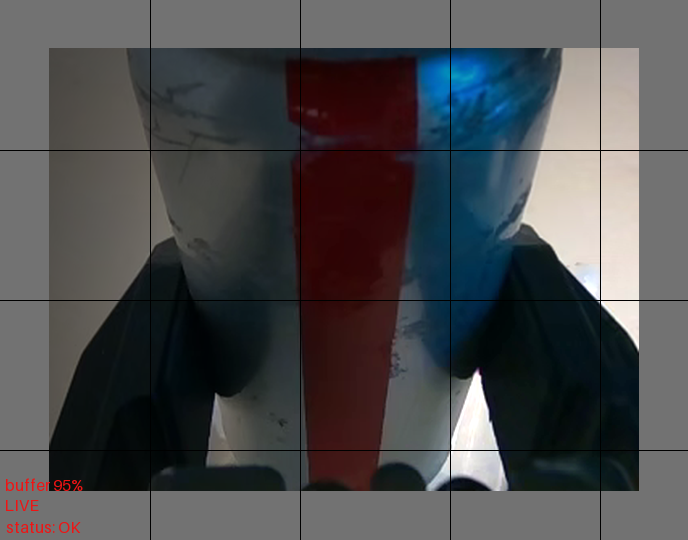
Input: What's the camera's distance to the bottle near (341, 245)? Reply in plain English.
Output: In this image, the depth of the bottle near (341, 245) is roughly 3 in.
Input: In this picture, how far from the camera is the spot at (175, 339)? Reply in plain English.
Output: In this image, the depth of the spot at (175, 339) is roughly 3 in.
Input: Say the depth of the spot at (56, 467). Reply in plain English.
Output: The range from the camera to the spot at (56, 467) is 3 in.
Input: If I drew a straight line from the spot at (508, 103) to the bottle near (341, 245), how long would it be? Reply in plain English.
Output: A string stretched from the spot at (508, 103) to the bottle near (341, 245) would measure 1 in.
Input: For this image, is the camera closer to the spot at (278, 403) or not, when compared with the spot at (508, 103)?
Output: no
